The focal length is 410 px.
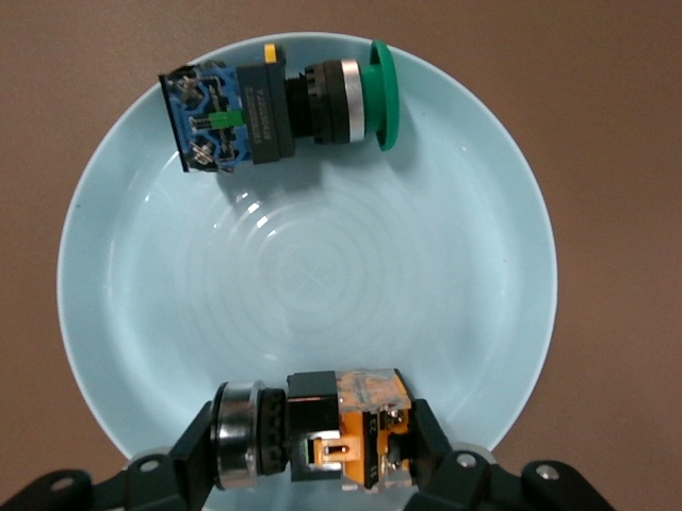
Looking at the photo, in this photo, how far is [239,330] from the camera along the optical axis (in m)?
0.169

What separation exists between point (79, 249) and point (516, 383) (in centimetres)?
17.4

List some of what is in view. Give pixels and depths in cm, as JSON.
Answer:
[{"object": "green-capped switch", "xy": [279, 109], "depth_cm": 14.0}, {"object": "orange switch", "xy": [314, 439], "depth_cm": 12.8}, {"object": "pale blue plate", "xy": [129, 319], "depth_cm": 16.7}]

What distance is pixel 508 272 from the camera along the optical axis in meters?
0.164

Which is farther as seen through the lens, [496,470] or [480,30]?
[480,30]

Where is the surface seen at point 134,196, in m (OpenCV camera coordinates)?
(-0.086, -0.026, 0.168)

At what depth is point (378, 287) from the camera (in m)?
0.169

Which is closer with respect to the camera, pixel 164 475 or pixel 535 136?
pixel 164 475

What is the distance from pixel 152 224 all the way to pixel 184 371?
6.2 cm

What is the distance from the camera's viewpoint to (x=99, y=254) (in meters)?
0.163

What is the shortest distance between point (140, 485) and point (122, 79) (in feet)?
0.530

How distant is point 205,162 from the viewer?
0.145 meters

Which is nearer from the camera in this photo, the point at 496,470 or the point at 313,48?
the point at 496,470

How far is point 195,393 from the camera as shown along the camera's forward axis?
0.166 m

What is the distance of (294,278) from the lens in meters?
0.170

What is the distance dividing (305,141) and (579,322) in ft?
0.442

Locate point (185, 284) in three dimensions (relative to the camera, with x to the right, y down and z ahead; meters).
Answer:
(-0.065, 0.010, 0.169)

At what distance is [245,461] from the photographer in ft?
0.410
